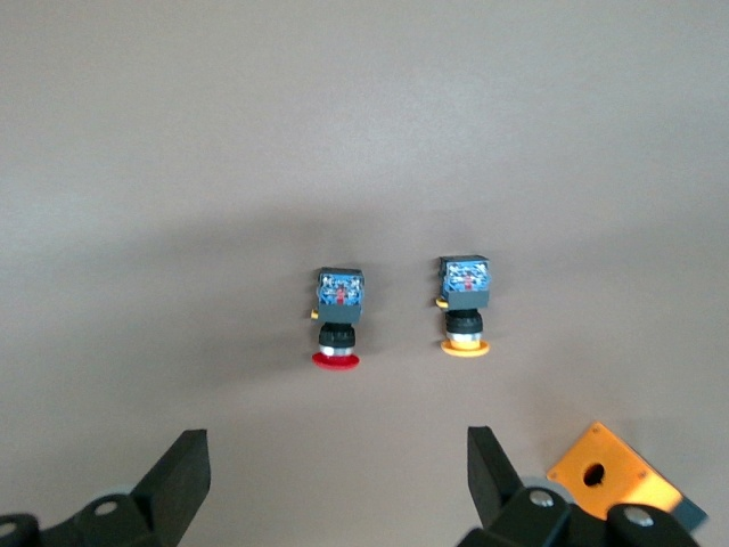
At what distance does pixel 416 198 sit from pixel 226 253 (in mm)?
158

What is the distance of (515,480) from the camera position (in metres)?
0.12

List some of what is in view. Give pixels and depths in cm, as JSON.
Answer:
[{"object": "orange cube", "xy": [615, 479], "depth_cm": 34.8}, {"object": "red-capped button", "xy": [337, 320], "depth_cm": 33.9}, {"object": "yellow-orange-capped button", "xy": [465, 310], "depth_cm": 34.5}]

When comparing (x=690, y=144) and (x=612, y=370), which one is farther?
(x=612, y=370)

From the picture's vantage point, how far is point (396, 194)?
34.8cm

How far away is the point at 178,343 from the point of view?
0.36 metres

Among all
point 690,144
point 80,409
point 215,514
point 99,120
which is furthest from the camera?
point 215,514

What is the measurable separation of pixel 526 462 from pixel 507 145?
0.28m

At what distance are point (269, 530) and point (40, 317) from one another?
10.72 inches

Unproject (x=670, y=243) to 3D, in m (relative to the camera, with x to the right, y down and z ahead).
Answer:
(0.254, -0.027, 0.366)

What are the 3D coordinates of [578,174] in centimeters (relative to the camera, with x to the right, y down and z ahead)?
(16.9, -8.0, 35.1)

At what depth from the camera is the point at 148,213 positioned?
342mm

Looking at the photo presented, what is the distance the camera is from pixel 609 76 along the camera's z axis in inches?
13.23

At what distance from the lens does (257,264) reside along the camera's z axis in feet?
1.17

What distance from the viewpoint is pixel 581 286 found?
370mm

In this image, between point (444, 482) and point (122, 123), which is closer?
point (122, 123)

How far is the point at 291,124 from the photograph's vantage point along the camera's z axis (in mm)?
333

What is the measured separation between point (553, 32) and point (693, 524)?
39.0cm
